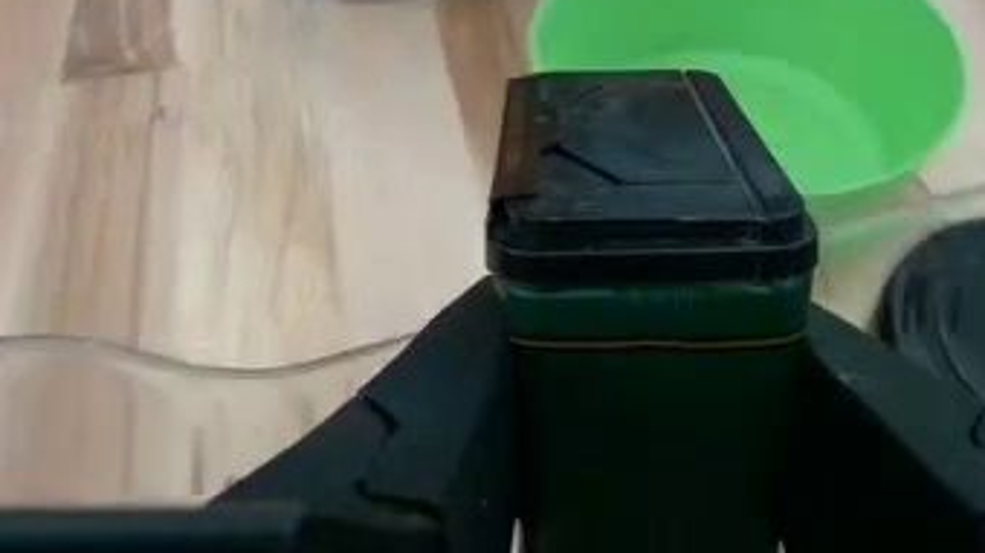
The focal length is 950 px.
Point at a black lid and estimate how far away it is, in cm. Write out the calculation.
Pixel: (644, 192)
Edges: (493, 178), (786, 178)
Apparent span = 786 - 493 = 293 px
Physical span: about 2.9 cm
Depth = focal length * physical span / apparent span = 950 * 2.9 / 293 = 9.4 cm
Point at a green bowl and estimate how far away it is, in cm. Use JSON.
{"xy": [745, 1], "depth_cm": 30.4}
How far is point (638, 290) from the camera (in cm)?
8.5
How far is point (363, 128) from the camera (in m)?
0.305
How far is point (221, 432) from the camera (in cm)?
22.8
